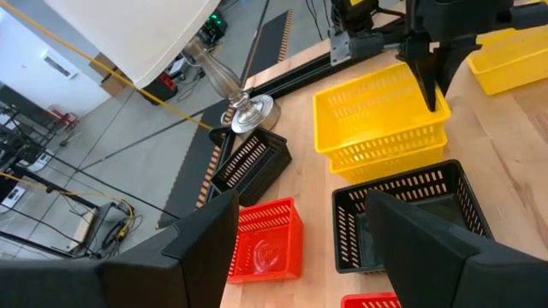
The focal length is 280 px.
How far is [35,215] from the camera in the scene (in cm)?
328.9

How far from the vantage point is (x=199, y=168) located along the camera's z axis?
2.391 m

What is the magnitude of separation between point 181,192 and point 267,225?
6.623 feet

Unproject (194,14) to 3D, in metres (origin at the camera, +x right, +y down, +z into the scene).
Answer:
(-0.127, -0.222, 0.429)

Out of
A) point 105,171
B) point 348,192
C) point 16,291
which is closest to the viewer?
point 16,291

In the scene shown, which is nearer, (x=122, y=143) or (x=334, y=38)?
(x=334, y=38)

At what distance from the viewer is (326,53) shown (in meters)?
0.690

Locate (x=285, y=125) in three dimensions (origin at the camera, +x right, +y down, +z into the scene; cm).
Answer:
(2.1, -7.2, 63.4)

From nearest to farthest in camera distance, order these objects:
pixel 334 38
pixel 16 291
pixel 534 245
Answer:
1. pixel 16 291
2. pixel 534 245
3. pixel 334 38

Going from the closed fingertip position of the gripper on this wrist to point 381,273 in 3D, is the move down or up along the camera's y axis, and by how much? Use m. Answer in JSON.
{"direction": "down", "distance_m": 0.122}

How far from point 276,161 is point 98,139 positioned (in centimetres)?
538.0

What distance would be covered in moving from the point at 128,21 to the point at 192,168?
2142 mm

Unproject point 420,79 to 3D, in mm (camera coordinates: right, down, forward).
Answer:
(164, -87, 313)

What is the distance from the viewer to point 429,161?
357 millimetres

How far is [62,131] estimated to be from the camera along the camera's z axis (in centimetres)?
505.0

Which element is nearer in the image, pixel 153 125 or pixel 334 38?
pixel 334 38

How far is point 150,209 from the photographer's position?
8.338ft

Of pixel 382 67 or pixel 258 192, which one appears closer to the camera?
pixel 258 192

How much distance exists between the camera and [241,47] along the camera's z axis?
3.851m

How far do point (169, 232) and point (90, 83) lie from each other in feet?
21.462

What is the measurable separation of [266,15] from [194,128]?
225.9 cm

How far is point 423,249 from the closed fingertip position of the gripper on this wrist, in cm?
4.8

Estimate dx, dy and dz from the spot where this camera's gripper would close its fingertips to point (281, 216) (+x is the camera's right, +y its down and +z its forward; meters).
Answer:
(-0.002, 0.077, 0.333)

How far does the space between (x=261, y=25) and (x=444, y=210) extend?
13.523ft

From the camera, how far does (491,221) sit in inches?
11.90

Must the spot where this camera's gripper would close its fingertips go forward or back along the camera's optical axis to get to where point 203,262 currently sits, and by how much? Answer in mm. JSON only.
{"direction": "back", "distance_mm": 38}

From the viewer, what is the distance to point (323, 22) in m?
2.899
